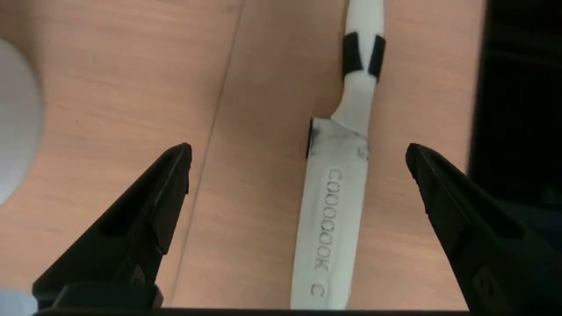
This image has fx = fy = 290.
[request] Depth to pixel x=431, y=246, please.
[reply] 21.5 cm
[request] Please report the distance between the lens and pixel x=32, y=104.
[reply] 21.8 cm
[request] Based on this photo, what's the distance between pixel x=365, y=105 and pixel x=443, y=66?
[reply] 8.3 cm
